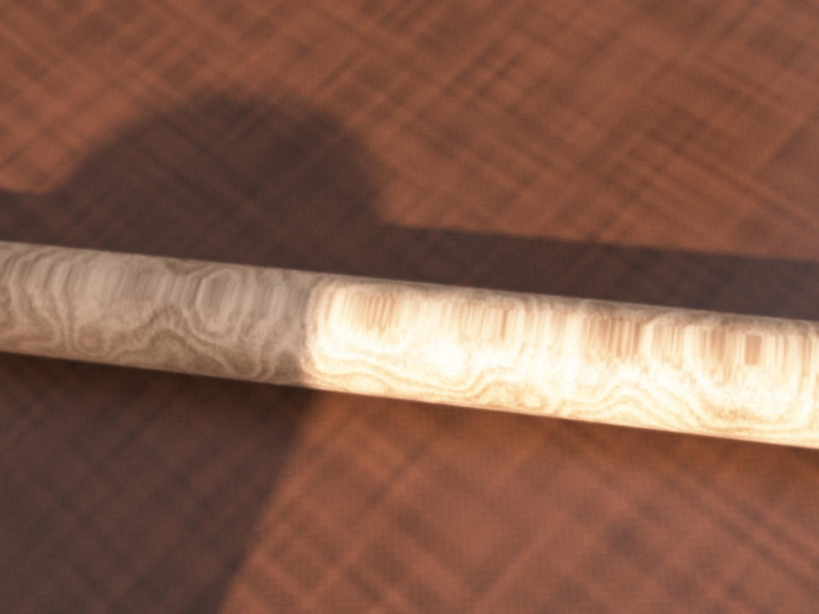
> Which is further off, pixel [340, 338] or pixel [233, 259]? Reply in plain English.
Pixel [233, 259] is further.
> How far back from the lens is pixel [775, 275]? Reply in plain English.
Roughly 25.8 cm.
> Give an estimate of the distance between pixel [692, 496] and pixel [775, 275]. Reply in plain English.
About 5.6 cm apart.
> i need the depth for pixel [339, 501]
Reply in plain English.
I'd say 24.4 cm.
